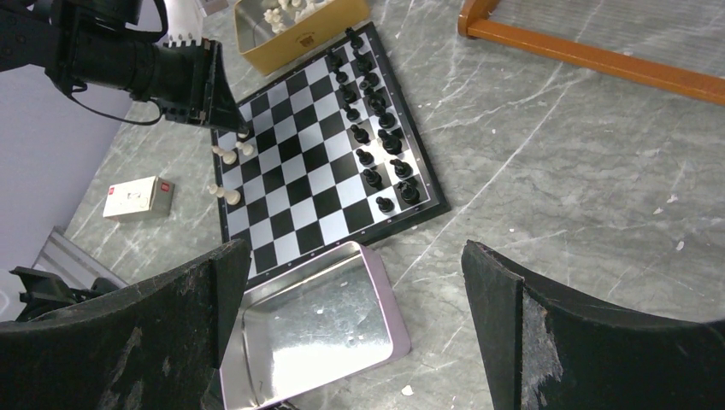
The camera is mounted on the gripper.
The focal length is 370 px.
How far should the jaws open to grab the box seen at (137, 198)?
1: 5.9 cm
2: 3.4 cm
1
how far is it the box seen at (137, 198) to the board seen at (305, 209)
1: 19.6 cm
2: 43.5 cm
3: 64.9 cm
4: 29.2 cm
4
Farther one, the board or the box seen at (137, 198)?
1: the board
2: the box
2
